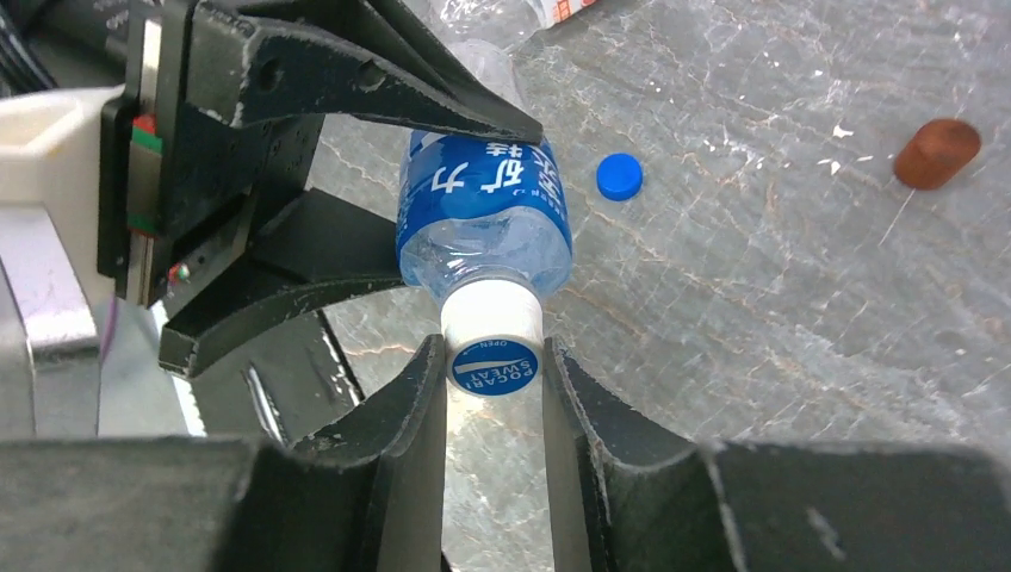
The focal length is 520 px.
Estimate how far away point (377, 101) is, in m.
0.14
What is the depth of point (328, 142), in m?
0.43
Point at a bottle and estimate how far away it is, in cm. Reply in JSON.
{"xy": [482, 217], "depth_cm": 16.4}
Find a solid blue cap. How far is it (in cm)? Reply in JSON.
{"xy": [619, 172], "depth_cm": 33.7}
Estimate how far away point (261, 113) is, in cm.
11.3
